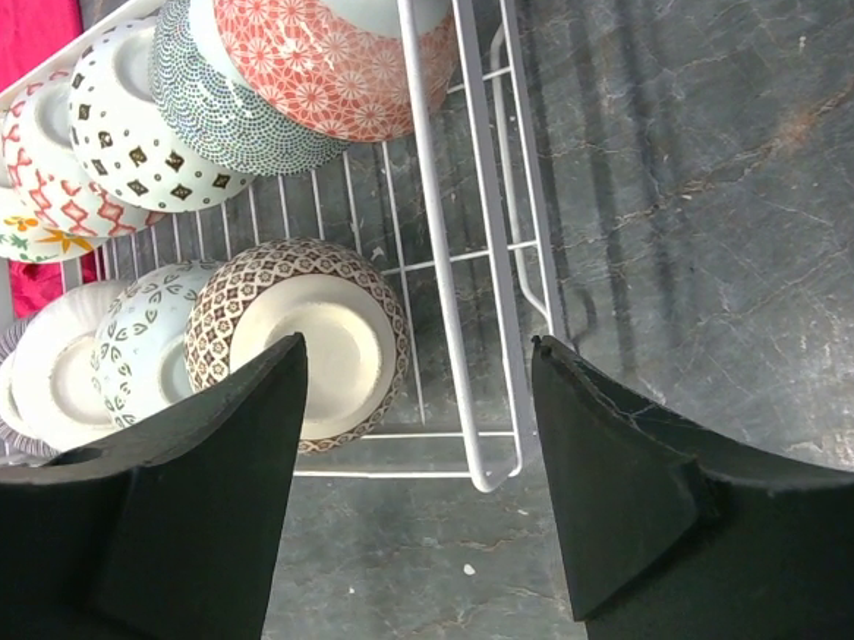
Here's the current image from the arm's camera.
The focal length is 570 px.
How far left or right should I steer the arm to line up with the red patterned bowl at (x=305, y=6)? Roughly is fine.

Something like 43 millimetres left.

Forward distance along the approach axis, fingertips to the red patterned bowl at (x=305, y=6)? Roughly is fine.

Around 139 millimetres to go.

